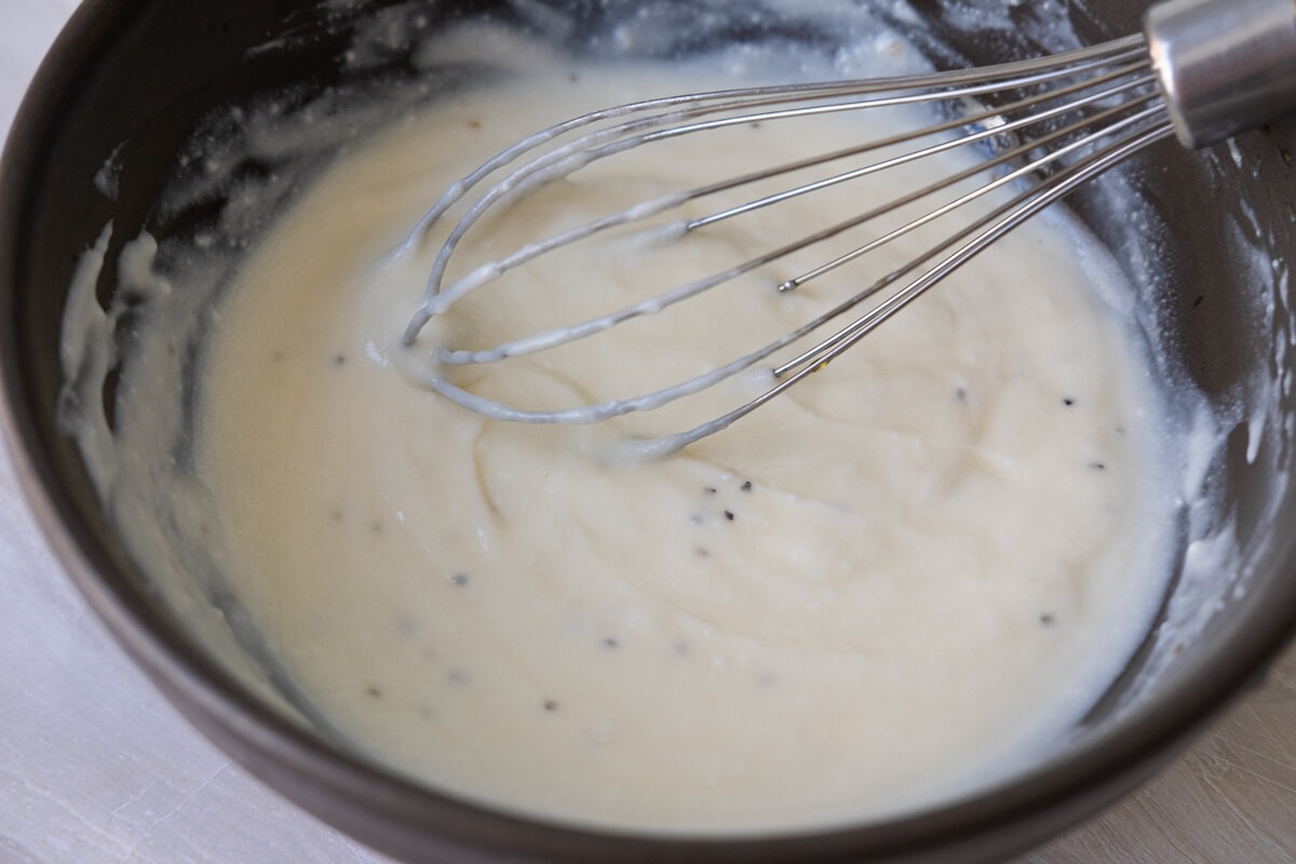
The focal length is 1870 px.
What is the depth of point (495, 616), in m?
0.239
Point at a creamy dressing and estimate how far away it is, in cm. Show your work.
Position in the image: (709, 554)
Edges: (203, 437), (1168, 570)
Apparent size = sqrt((1168 - 203)^2 + (570 - 437)^2) = 974 px
Real size ≈ 12.9 cm
Distance from the camera = focal length * real size / apparent size = 1870 * 12.9 / 974 = 24.8 cm
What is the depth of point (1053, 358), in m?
0.270
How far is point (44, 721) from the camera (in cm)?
23.0
